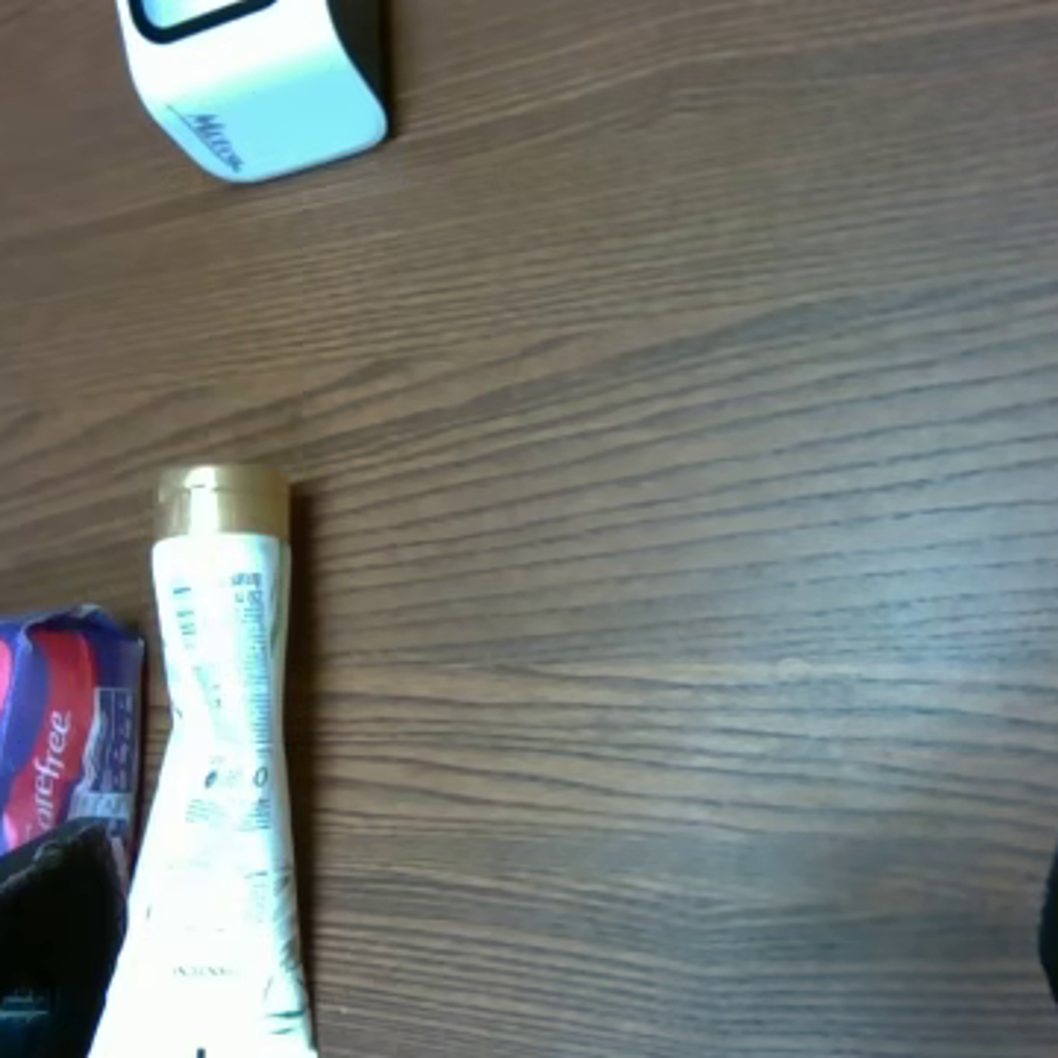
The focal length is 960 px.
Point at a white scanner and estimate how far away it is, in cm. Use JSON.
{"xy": [254, 69], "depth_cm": 35.2}
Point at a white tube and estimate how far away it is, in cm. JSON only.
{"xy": [210, 1000], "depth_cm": 30.9}
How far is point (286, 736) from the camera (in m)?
0.357
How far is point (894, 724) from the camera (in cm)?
28.7
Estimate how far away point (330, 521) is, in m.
0.368
